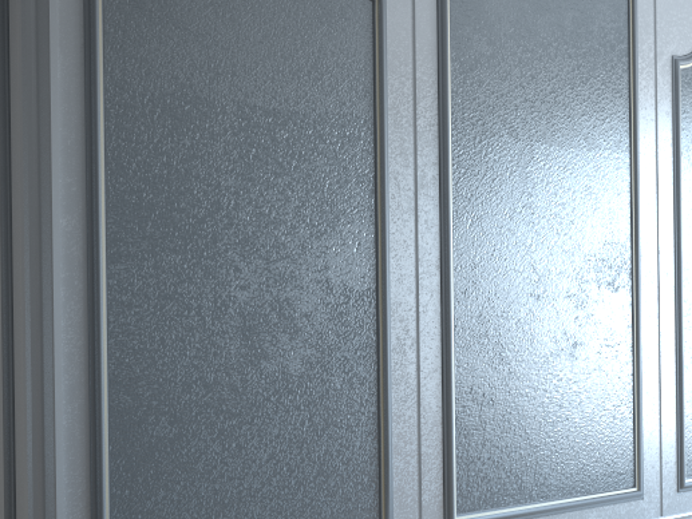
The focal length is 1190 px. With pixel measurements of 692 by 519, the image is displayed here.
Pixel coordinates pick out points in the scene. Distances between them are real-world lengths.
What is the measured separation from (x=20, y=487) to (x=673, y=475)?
7.05ft

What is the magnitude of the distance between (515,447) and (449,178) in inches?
31.2

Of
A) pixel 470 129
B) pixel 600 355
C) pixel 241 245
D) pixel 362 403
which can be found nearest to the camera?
pixel 241 245

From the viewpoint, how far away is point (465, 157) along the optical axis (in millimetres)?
3282

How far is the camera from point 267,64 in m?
2.91

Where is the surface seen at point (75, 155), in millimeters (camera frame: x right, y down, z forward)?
(-566, -217, 2606)

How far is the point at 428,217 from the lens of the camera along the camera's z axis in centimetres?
319

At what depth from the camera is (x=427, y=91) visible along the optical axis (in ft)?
10.5

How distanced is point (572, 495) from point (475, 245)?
83cm

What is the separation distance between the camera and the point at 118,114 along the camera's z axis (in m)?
2.67

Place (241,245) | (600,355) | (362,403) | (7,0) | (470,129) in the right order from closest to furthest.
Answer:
(7,0), (241,245), (362,403), (470,129), (600,355)

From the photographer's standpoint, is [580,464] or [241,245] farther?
[580,464]

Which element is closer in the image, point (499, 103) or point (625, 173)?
point (499, 103)

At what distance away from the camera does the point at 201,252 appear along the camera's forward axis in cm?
277

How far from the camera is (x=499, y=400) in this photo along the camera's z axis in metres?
3.32

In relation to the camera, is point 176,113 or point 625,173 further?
point 625,173

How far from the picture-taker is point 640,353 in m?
3.68

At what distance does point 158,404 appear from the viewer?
8.81ft

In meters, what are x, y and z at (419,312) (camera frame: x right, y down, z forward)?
(0.20, 0.14, 3.15)

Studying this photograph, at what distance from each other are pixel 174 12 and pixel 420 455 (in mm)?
1274

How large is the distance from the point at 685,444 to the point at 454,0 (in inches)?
64.9

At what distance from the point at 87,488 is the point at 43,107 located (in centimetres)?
81

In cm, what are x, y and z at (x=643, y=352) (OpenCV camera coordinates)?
(95, 30, 371)
